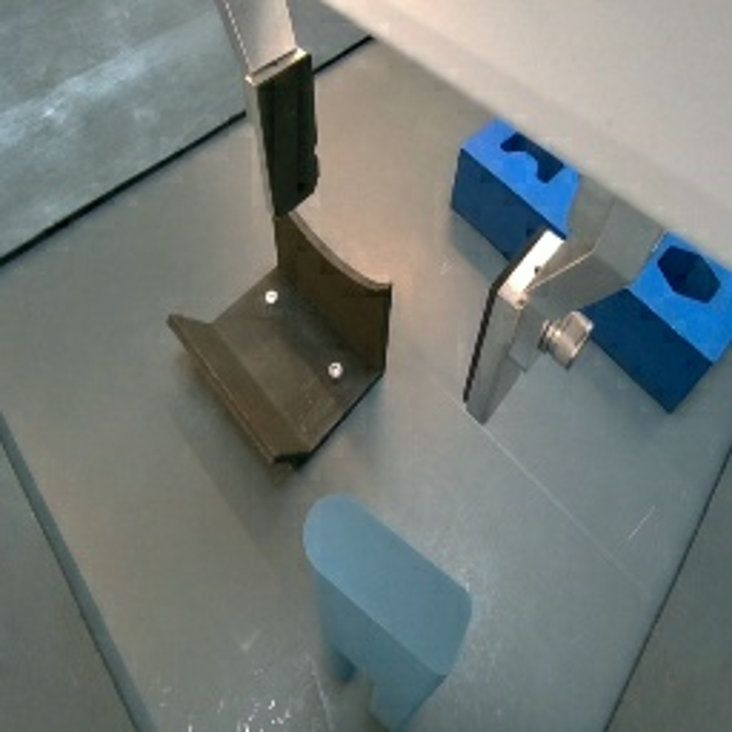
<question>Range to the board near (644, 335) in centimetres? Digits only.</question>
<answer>32.5</answer>
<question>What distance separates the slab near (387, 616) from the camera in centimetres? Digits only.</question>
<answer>12.7</answer>
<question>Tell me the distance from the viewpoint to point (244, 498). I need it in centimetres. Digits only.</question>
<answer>30.1</answer>
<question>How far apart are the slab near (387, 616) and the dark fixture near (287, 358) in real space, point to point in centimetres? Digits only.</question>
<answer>23.1</answer>
